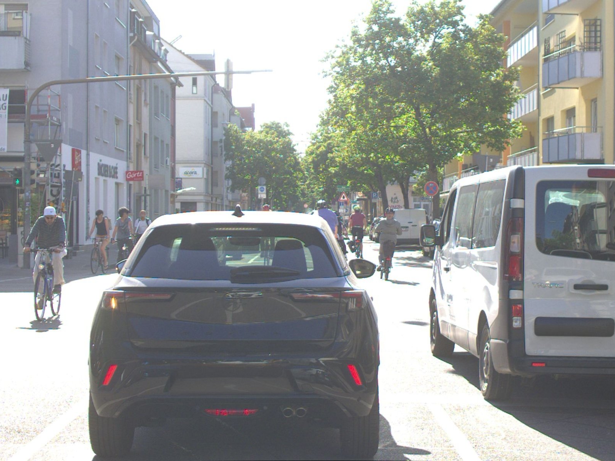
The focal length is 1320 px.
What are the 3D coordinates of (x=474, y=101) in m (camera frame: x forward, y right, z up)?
(54.29, 6.90, 5.29)

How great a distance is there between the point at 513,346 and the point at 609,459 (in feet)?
6.56

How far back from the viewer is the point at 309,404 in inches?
293

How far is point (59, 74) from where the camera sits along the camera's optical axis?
44781 mm

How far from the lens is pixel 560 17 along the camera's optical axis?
56.2m

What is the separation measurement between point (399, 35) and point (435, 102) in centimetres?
386

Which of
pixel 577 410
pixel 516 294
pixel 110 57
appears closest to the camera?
pixel 516 294

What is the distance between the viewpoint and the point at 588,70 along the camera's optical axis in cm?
4523

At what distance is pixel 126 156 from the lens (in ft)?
187

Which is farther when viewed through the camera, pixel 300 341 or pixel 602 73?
pixel 602 73

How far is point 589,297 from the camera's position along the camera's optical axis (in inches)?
392

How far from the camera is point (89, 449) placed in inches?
309

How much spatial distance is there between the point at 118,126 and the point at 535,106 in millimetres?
19662

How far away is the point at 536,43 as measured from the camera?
6098cm

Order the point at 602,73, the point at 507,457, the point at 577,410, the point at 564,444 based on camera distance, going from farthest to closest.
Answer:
the point at 602,73 > the point at 577,410 > the point at 564,444 > the point at 507,457

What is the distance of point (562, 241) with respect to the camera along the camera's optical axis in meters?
9.97

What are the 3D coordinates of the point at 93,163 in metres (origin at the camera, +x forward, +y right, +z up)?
(48.68, -7.90, 2.45)

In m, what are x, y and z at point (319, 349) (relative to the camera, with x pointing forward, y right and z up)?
(7.52, 0.07, -0.67)

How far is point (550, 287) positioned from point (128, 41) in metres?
49.5

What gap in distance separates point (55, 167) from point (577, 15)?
21.4 m

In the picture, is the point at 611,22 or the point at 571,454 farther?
the point at 611,22

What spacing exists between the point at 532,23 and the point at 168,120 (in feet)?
68.5

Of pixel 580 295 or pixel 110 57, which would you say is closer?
pixel 580 295
